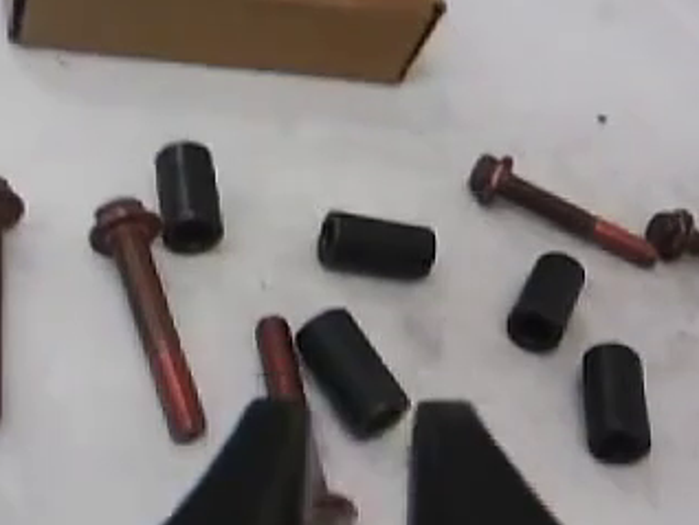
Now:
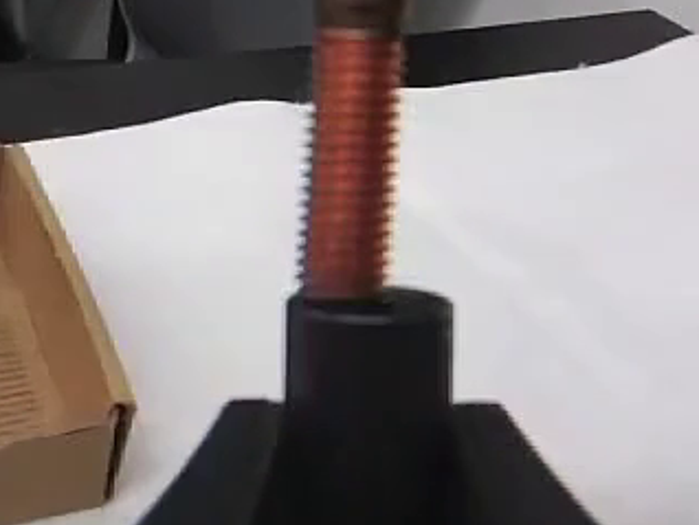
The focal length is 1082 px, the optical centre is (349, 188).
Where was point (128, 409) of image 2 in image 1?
[439, 10]
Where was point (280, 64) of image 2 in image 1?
out of view
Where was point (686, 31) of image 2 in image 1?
out of view
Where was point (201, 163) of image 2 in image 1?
out of view
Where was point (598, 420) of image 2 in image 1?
out of view
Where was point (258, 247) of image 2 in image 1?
out of view
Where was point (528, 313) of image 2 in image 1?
out of view
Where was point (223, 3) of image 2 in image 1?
out of view
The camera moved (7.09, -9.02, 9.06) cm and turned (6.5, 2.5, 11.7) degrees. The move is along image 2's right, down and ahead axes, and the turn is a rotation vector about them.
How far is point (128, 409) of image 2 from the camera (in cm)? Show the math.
Same point in image 1: (439, 10)
Lens distortion: small
Without the rotation = (439, 10) rotated by (-6.5, -2.5, -11.7) degrees = (366, 124)
Parallax in y = 124 − 409 = -285 px
Pixels from centre = 124 − 188 = -64 px
Depth = (focal length × move down − pixels from centre × move ahead) / parallax = (1082 × (-9.02) − (-64) × 9.06) / (-285) = (-9759.64 − (-579.84)) / (-285) = -9179.8 / (-285) = 32.2 cm
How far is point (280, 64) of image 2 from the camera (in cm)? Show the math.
Same point in image 1: out of view, so can't triangulate
Depth ≈ 63.1 cm
